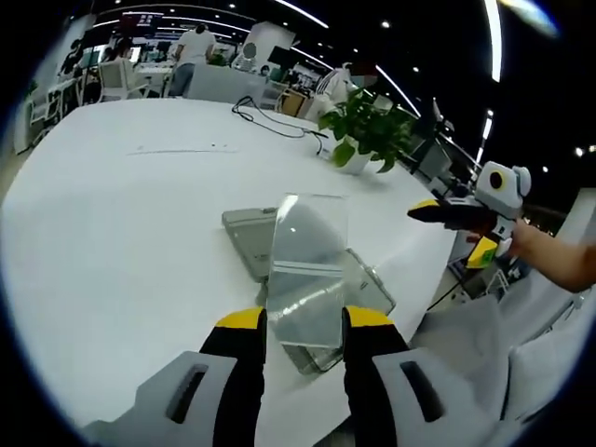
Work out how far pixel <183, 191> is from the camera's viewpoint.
0.298 m

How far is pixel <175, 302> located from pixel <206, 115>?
0.716 m

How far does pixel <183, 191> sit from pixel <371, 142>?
0.587 m

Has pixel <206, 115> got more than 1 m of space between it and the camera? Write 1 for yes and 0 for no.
0

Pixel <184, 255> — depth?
0.219 m

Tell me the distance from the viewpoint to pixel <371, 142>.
0.610 m

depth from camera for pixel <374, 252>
0.405 m

